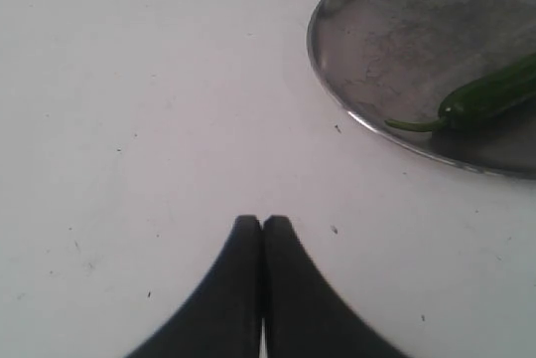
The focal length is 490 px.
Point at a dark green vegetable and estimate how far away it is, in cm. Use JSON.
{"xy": [495, 89], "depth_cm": 29.4}
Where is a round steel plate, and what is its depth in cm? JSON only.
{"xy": [376, 13], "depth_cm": 39.2}
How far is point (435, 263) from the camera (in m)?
0.238
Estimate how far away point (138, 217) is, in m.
0.269
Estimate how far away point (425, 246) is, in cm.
24.5
